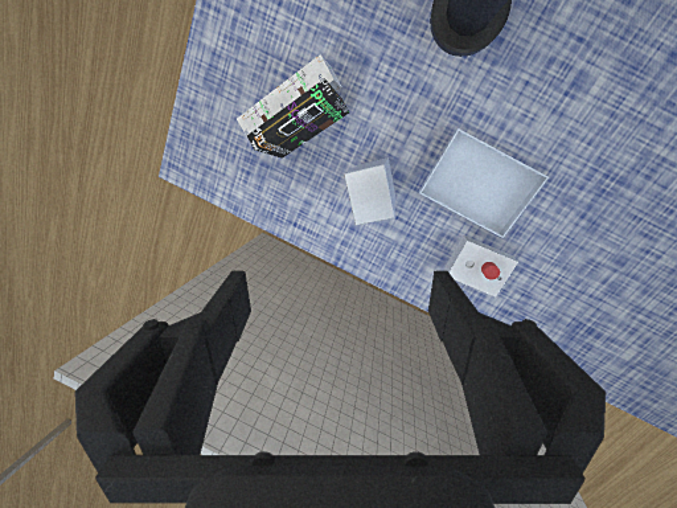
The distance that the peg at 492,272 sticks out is 1.6cm.
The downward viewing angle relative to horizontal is 68 deg.
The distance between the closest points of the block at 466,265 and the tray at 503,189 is 2.1cm.
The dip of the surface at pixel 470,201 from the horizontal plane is 0 deg.
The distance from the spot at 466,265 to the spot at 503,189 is 11.9cm.
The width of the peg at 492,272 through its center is 2.1cm.
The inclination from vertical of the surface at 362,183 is 90 deg.
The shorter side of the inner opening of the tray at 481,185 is 9.2cm.
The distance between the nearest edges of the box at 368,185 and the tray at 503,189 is 3.4cm.
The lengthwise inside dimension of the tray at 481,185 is 13.3cm.
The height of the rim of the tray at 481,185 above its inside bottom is 1.6cm.
